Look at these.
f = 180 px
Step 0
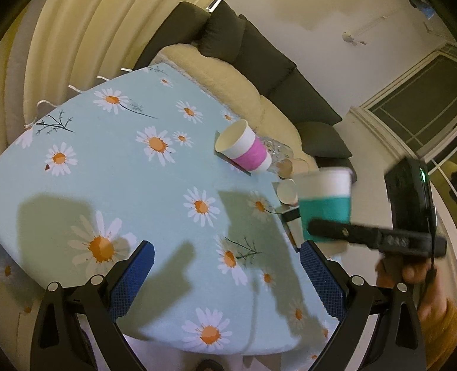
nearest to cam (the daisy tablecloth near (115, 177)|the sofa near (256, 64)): daisy tablecloth
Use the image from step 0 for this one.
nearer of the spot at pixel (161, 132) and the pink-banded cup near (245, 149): spot at pixel (161, 132)
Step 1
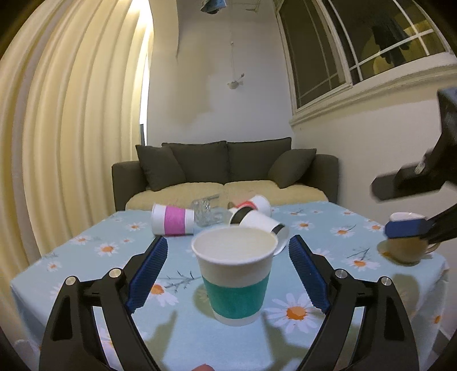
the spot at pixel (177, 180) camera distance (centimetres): 119.4
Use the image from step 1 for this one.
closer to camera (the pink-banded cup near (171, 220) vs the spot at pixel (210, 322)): spot at pixel (210, 322)
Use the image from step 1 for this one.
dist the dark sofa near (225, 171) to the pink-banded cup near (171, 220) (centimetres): 105.8
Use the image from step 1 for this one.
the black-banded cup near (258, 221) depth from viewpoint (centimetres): 29.1
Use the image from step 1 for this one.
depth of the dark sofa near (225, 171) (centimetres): 138.1
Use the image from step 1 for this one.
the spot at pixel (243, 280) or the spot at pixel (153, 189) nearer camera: spot at pixel (243, 280)
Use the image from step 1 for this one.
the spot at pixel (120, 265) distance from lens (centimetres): 23.4
